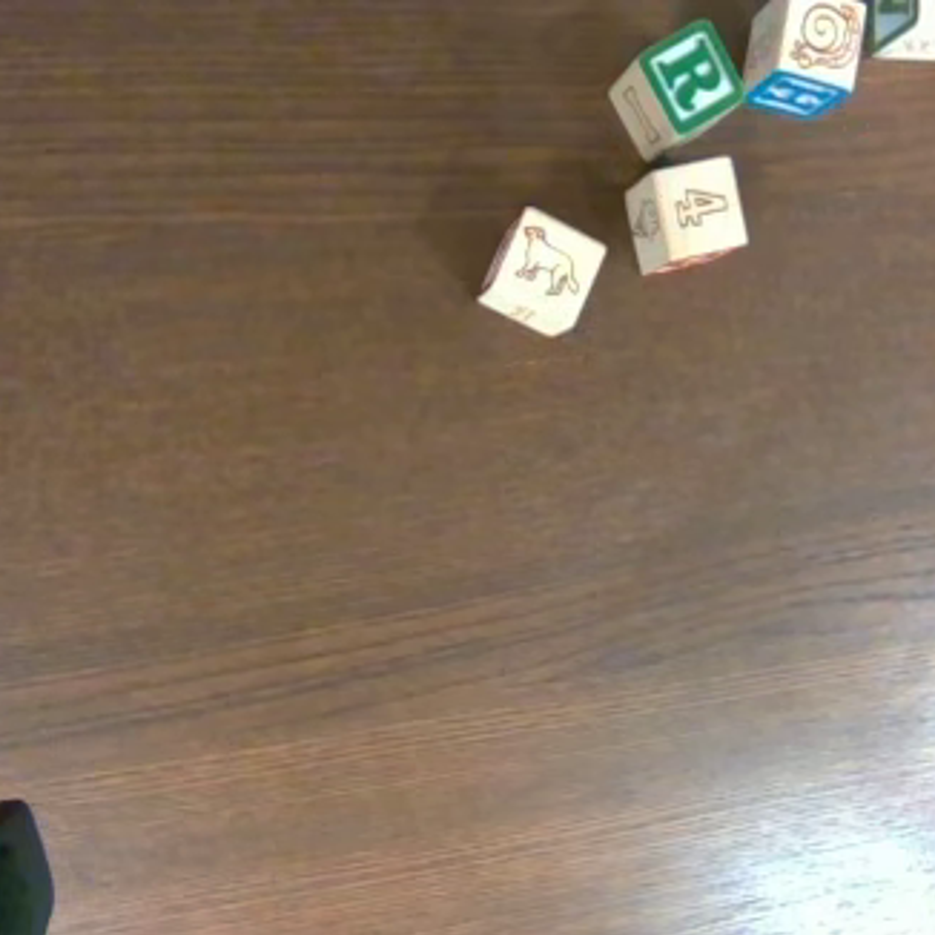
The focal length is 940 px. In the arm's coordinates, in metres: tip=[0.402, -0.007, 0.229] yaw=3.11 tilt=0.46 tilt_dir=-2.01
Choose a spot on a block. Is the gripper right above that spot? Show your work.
Block: at (684, 202)
Where the gripper would land: (377, 586)
Offset right in the picture ≈ 0.100 m
Offset up in the picture ≈ 0.131 m
Picture right, in the arm's axes = (cos(yaw), sin(yaw)) = (cos(3.11), sin(3.11)) = (-1.000, 0.032)
Picture up, in the arm's axes = (-sin(yaw), cos(yaw)) = (-0.032, -1.000)
Move = offset right * picture right + offset up * picture up = 0.100 * (-1.000, 0.032) + 0.131 * (-0.032, -1.000) = (-0.104, -0.128) m
Goal = tip + move = (0.402, -0.007) + (-0.104, -0.128) = (0.298, -0.135) m
Length of the move = sqrt((-0.104)^2 + (-0.128)^2) = 0.165 m
Lined up (within 0.02 m)? 0.165 >= 0.02, so no
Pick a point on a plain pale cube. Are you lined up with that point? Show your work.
Plain pale cube: at (549, 259)
Where the gripper would land: (377, 586)
Offset right in the picture ≈ 0.054 m
Offset up in the picture ≈ 0.110 m
Picture right, in the arm's axes = (cos(yaw), sin(yaw)) = (cos(3.11), sin(3.11)) = (-1.000, 0.032)
Picture up, in the arm's axes = (-sin(yaw), cos(yaw)) = (-0.032, -1.000)
Move = offset right * picture right + offset up * picture up = 0.054 * (-1.000, 0.032) + 0.110 * (-0.032, -1.000) = (-0.058, -0.108) m
Goal = tip + move = (0.402, -0.007) + (-0.058, -0.108) = (0.344, -0.115) m
Length of the move = sqrt((-0.058)^2 + (-0.108)^2) = 0.123 m
Lined up (within 0.02 m)? 0.123 >= 0.02, so no
